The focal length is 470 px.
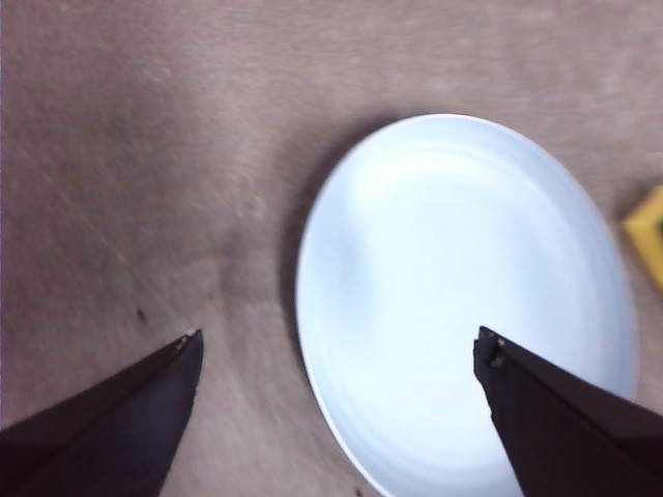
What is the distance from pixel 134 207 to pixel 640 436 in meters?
0.197

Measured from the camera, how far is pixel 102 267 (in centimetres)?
19.7

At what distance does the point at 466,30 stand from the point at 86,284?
273 mm

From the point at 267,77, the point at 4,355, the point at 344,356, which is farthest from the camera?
the point at 267,77

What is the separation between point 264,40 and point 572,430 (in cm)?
23.3

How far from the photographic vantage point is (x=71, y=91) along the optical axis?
207mm

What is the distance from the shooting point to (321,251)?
0.734 ft

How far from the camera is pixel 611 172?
1.118 feet

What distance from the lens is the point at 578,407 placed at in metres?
0.087

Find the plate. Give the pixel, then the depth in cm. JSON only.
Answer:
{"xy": [455, 301], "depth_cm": 25.5}

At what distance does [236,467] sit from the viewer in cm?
20.1

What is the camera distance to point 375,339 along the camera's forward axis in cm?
23.2

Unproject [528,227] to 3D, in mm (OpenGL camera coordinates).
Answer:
(115, 13, -286)

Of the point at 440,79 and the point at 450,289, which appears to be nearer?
the point at 450,289

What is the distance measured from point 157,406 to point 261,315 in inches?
4.52

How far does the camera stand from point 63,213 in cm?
19.6

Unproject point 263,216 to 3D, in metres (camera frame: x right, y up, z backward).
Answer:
(-0.037, 0.016, -0.229)

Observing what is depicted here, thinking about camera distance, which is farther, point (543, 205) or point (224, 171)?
point (543, 205)
